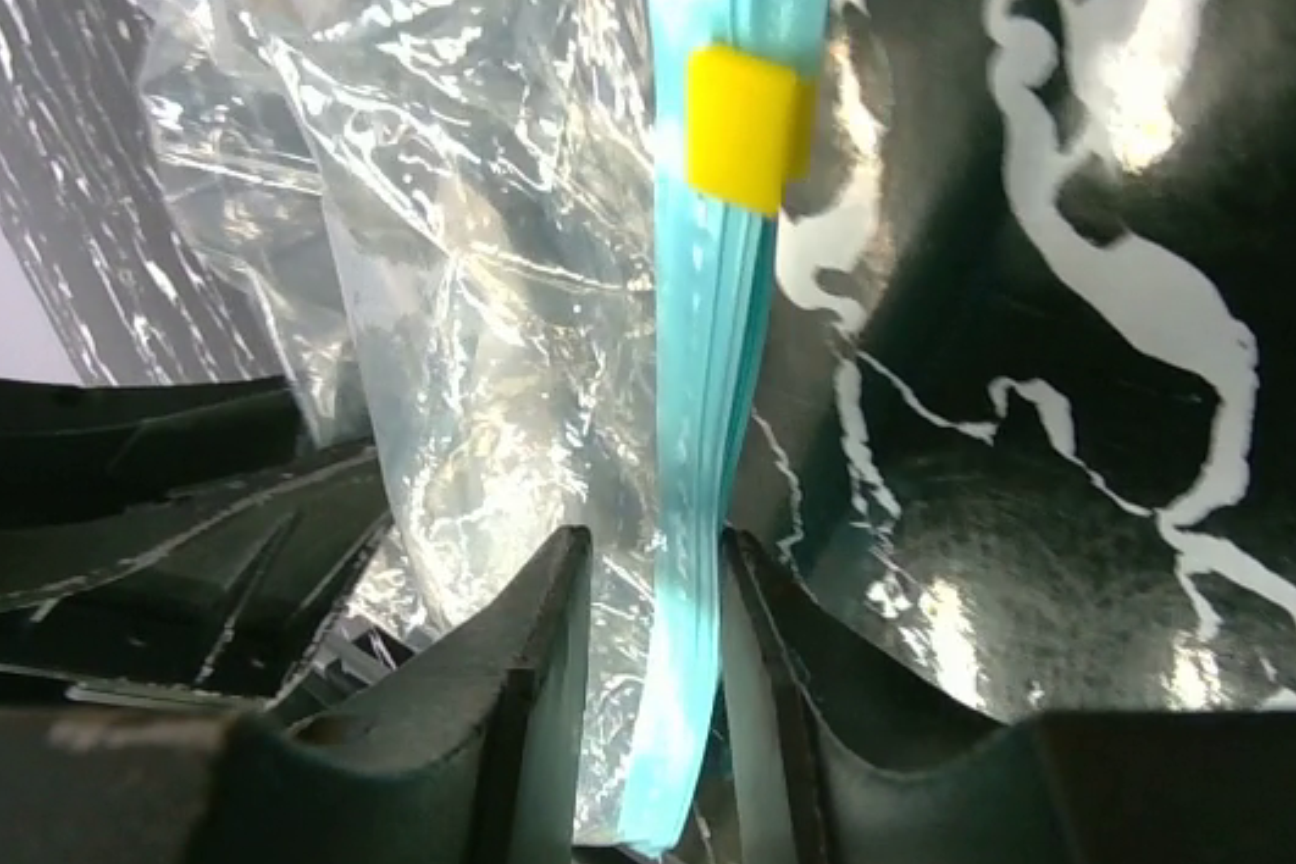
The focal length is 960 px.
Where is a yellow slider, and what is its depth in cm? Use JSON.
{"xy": [750, 125], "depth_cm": 10.6}
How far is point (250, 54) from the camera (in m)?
0.17
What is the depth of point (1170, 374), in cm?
10.7
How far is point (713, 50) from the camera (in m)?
0.10
